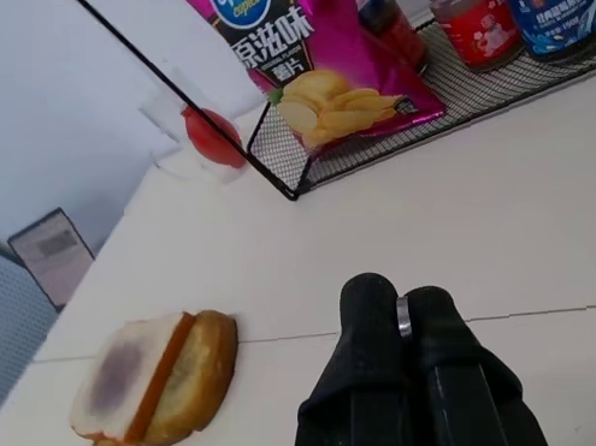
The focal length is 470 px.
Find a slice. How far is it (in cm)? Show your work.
Pixel: (121, 391)
Edges: (100, 438), (152, 319)
Apparent size = √((152 − 100)² + (438 − 319)²) = 130 px
Actual size ≈ 9.9 cm
Depth = focal length × actual size ÷ apparent size = 470 × 9.9 ÷ 130 = 35.8 cm
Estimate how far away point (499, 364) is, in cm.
7.3
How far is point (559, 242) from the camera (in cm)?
23.7
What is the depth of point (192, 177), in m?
0.657
